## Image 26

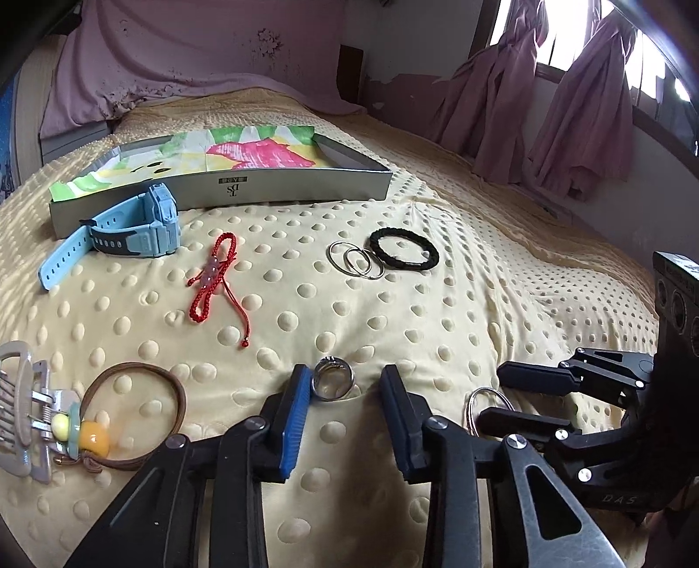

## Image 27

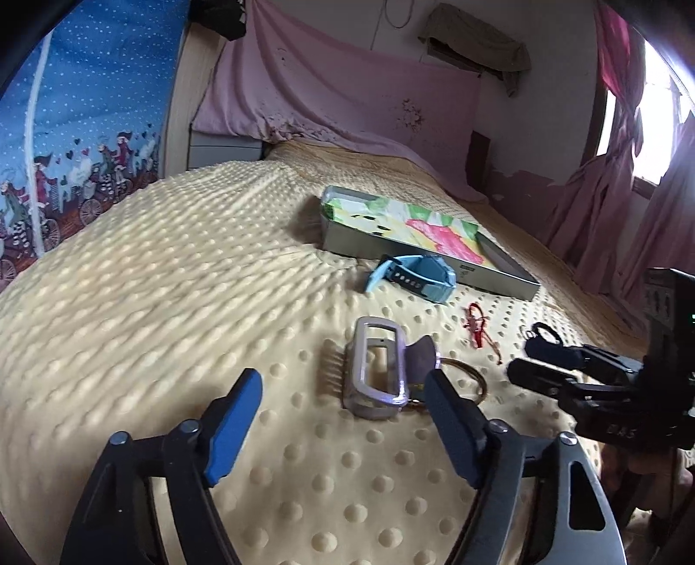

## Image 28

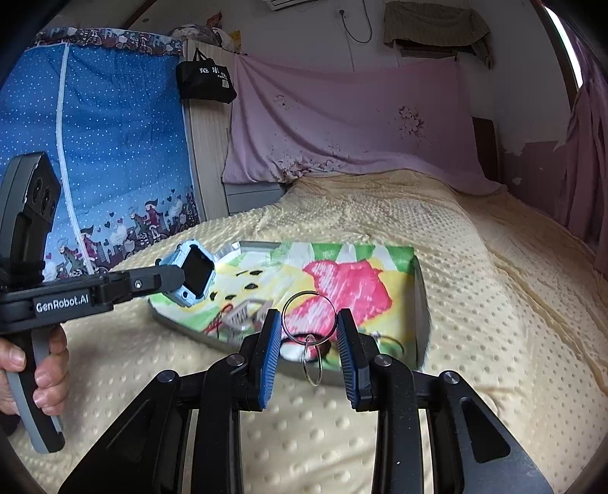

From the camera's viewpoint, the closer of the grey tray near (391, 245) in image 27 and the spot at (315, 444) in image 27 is the spot at (315, 444) in image 27.
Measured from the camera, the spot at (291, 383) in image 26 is 10.0 centimeters away.
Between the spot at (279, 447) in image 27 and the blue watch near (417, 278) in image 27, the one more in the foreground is the spot at (279, 447) in image 27.
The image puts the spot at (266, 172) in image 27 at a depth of 53.4 centimeters.
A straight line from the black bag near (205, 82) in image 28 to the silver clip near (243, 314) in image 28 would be 135.7 centimeters long.
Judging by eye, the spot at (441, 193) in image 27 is 108.6 centimeters from the camera.
